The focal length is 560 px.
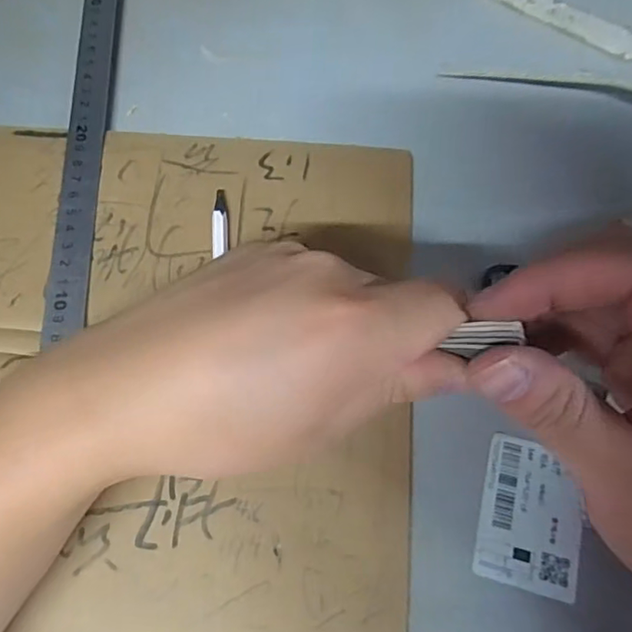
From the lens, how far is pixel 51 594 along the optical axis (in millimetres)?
215

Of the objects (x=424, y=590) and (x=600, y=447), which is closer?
(x=600, y=447)

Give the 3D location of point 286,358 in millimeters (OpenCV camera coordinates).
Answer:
(-9, 12, 156)

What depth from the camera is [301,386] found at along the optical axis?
0.519ft

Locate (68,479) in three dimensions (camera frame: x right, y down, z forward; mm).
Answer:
(-73, 48, 156)

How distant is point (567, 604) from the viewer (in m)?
0.234

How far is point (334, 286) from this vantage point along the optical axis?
166 millimetres

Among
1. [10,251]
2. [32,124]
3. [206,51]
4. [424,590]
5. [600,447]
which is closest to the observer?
[600,447]

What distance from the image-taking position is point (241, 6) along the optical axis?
13.82 inches

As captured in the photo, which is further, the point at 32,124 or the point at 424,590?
the point at 32,124

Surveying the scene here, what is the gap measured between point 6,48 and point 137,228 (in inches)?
6.26

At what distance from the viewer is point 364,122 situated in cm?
32.0

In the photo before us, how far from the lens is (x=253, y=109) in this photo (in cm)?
32.0

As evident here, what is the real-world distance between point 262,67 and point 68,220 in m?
0.148

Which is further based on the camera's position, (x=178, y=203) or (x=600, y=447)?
(x=178, y=203)

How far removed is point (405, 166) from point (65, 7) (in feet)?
0.758

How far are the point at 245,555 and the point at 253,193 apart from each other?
17.4cm

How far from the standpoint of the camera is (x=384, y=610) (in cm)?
22.5

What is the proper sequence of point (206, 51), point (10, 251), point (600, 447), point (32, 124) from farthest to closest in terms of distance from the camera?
point (206, 51), point (32, 124), point (10, 251), point (600, 447)

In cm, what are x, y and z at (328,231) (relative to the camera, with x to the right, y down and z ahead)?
(0.5, -4.2, 28.3)

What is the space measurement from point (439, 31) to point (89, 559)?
339 mm

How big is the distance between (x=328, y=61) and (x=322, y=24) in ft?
0.099

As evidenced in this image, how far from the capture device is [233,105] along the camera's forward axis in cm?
32.1
